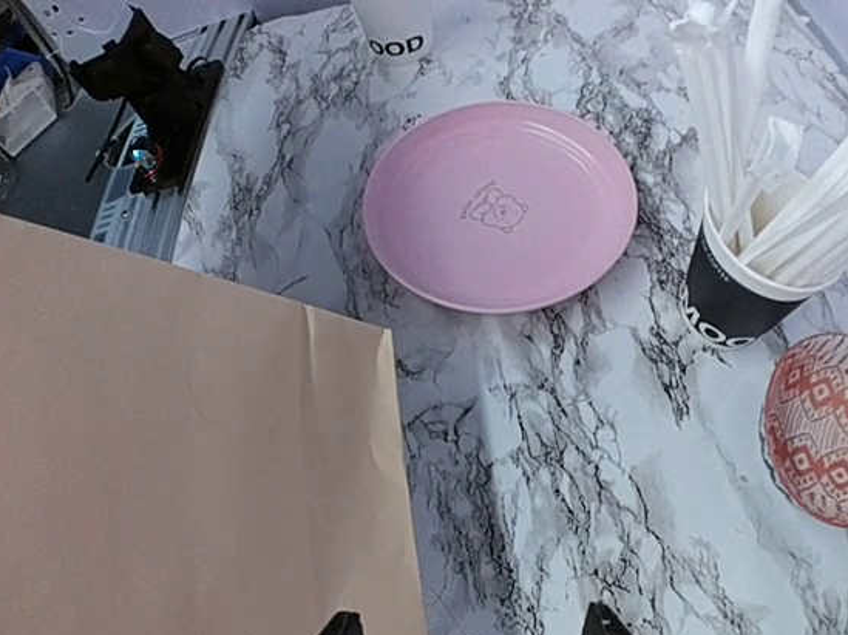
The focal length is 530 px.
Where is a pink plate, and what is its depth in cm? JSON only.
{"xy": [499, 204], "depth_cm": 38.8}
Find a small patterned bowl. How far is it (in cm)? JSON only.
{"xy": [842, 428], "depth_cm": 29.3}
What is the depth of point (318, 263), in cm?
39.2
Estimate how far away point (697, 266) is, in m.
0.288
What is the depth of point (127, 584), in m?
0.143
